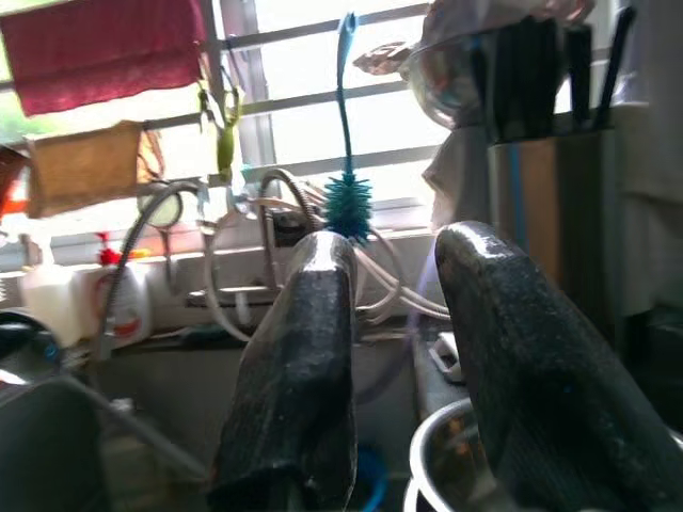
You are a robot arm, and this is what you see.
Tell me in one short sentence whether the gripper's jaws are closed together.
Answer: No, the jaws are apart with a gap between them.
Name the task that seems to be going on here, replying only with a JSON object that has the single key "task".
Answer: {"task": "handling items at a kitchen sink"}
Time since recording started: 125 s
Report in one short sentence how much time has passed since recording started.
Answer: 125 s have passed since recording started.
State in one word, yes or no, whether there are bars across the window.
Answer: Yes
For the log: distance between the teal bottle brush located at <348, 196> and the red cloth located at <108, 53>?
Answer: 48.7 centimetres
